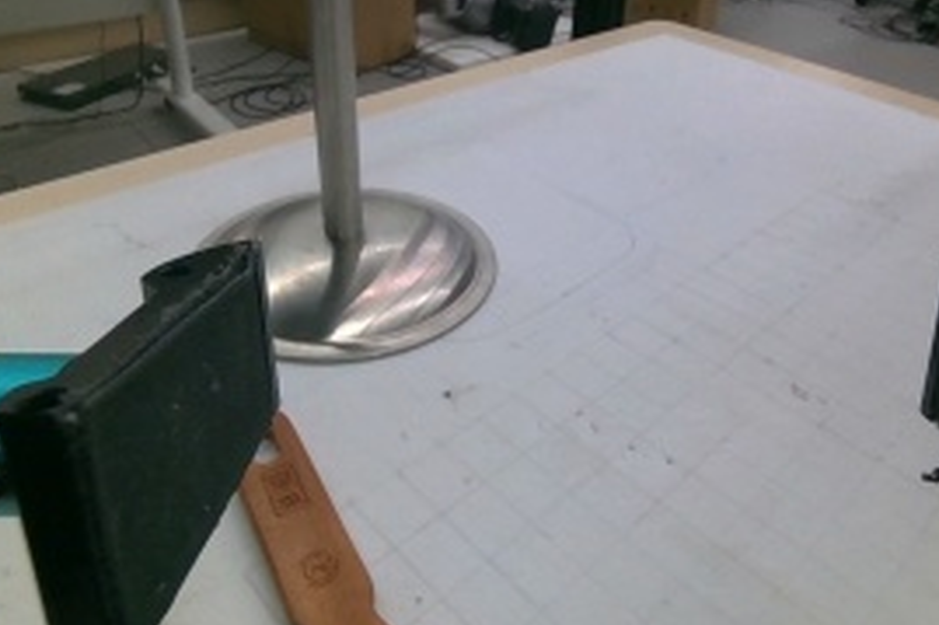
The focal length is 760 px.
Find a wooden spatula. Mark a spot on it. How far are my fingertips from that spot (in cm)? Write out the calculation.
Where the fingertips would meet: pixel (588, 291), depth ≈ 11.4 cm
Wooden spatula: pixel (326, 584), depth ≈ 22.4 cm
Ahead = object depth - fingertip depth = 22.4 - 11.4 = 11.0 cm
Right of the fingertips ≈ -6.8 cm
Down from the fingertips ≈ 9.4 cm
Straight-line distance = √(ahead² + right² + down²) = √(11.0² + (-6.8)² + 9.4²) = 16.0 cm
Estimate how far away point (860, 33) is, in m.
3.23
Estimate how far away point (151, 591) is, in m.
0.07
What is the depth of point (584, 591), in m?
0.23
